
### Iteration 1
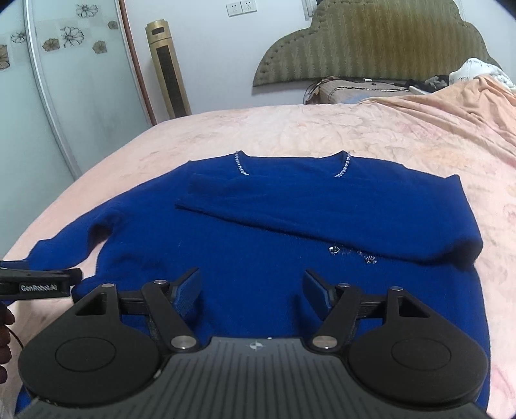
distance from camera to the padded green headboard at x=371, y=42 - 1.022 m

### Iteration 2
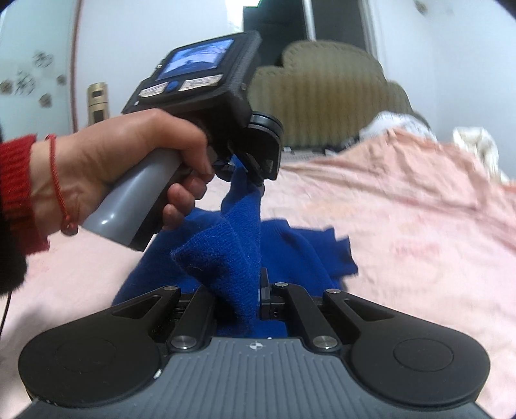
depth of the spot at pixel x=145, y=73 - 1.255 m
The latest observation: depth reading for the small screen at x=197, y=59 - 0.162 m
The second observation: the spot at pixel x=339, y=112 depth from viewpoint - 1.494 m
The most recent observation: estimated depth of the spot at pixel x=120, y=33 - 1.098 m
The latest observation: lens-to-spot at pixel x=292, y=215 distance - 0.407 m
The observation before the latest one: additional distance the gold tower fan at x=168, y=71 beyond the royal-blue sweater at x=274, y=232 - 0.831 m
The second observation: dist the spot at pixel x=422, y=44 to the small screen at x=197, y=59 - 2.415 m
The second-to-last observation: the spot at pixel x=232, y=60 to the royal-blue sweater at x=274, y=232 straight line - 1.389 m
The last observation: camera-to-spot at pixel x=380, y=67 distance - 1.404 m
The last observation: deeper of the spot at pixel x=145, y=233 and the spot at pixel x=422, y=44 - The spot at pixel x=422, y=44
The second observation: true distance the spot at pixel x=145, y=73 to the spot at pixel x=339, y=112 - 1.353 m
